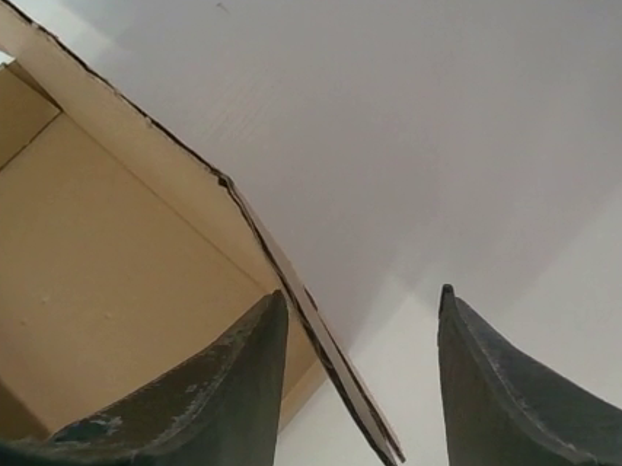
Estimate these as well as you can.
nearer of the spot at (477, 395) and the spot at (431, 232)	spot at (477, 395)
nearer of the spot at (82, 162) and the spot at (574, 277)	spot at (574, 277)
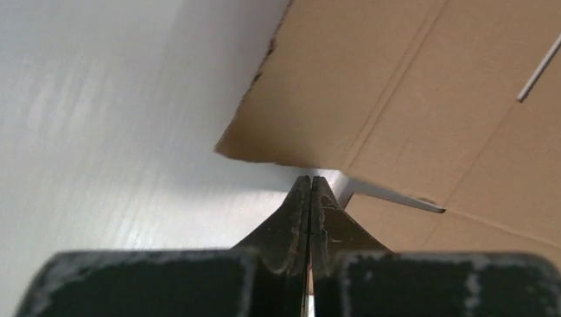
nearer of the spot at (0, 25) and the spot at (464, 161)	spot at (0, 25)
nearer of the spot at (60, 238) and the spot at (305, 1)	spot at (305, 1)
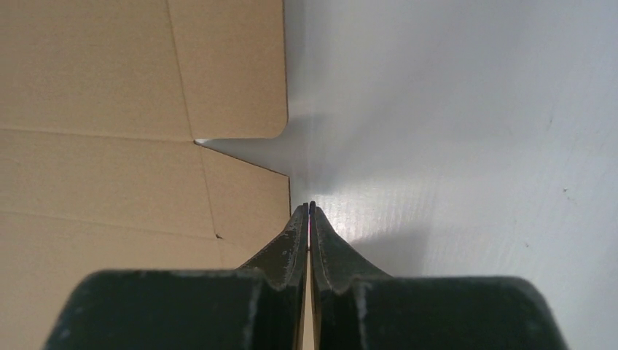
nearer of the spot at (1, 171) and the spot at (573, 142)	spot at (573, 142)
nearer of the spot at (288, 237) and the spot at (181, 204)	spot at (288, 237)
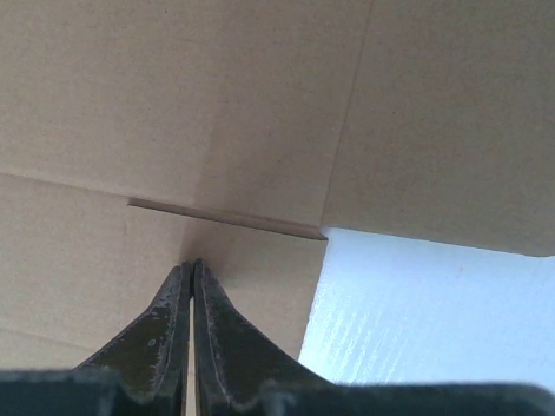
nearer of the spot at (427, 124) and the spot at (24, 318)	spot at (427, 124)
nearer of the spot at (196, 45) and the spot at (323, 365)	spot at (196, 45)
